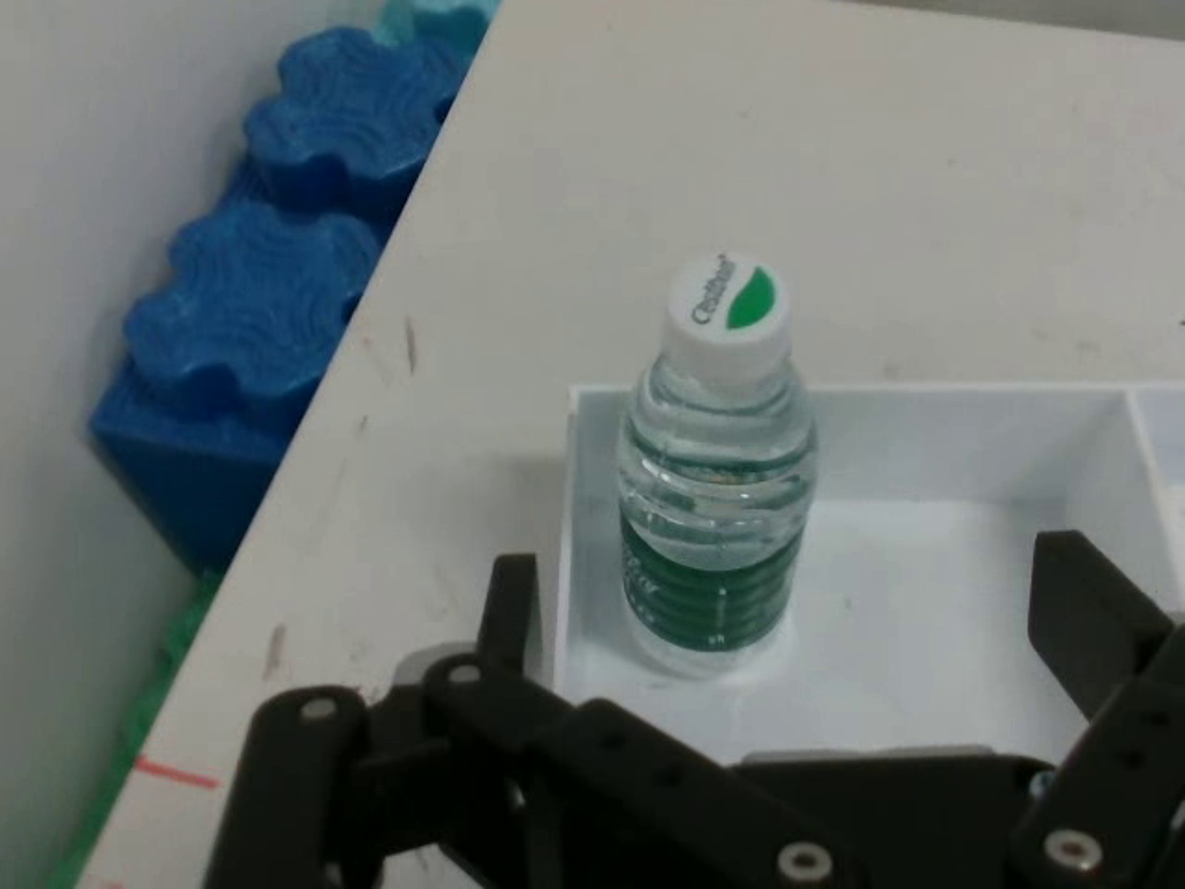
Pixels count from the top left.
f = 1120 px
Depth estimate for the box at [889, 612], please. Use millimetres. Approximately 426 mm
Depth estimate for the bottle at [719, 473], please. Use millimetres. Approximately 302 mm
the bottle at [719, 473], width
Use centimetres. Approximately 5.6 cm
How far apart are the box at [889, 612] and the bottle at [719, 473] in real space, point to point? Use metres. Approximately 0.157 m
